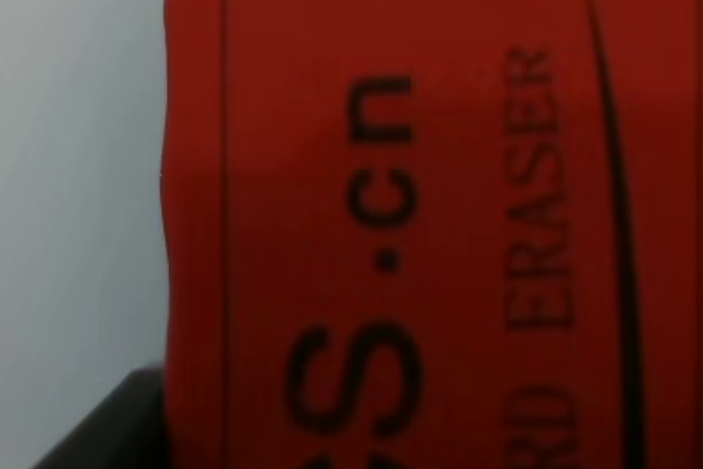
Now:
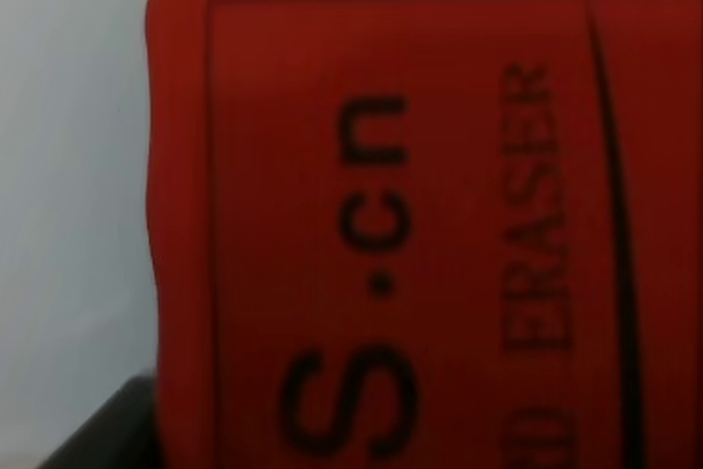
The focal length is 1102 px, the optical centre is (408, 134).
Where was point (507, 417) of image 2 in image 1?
moved
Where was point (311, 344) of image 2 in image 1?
moved
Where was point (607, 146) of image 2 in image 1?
moved
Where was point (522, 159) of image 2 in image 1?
moved
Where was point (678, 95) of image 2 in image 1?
moved
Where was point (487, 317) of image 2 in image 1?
moved
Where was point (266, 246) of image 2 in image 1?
moved
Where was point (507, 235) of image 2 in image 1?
moved
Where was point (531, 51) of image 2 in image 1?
moved
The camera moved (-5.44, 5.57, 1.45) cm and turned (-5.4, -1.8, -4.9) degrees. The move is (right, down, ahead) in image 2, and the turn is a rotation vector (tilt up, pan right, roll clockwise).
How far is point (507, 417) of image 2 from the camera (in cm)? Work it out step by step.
Match in image 1: it moved, so can't triangulate
Depth by eye ≈ 8.9 cm
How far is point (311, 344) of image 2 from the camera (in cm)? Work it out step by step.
Match in image 1: it moved, so can't triangulate
Depth by eye ≈ 8.8 cm
